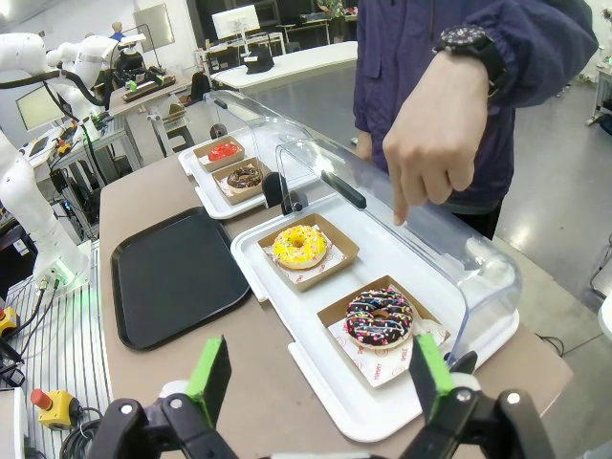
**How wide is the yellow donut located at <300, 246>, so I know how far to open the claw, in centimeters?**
9.2 cm

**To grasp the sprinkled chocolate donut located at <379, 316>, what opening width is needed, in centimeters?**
8.9 cm

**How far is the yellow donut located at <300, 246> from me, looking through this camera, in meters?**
0.609 m

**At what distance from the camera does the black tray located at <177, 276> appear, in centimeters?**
63.2 cm

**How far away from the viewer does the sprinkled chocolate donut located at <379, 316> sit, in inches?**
17.7 in

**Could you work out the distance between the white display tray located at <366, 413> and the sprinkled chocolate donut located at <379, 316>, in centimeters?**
13.1 cm

